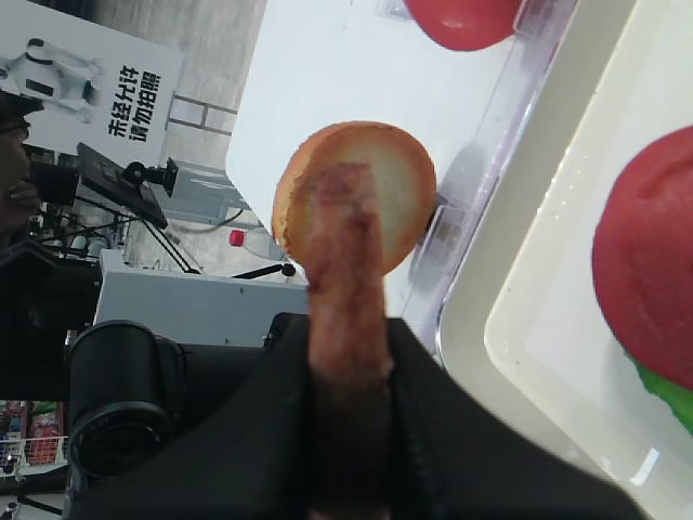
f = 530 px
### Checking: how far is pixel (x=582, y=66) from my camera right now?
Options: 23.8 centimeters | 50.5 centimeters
23.8 centimeters

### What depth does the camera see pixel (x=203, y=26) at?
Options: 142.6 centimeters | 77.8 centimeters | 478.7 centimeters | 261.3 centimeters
478.7 centimeters

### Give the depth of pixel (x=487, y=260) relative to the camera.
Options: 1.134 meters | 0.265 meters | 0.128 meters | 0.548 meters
0.265 meters

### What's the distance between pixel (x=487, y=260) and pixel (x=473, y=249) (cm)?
1.0 centimeters

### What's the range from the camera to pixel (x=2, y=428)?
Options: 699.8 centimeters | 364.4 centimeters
364.4 centimeters

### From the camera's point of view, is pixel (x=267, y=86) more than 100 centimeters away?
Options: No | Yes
No

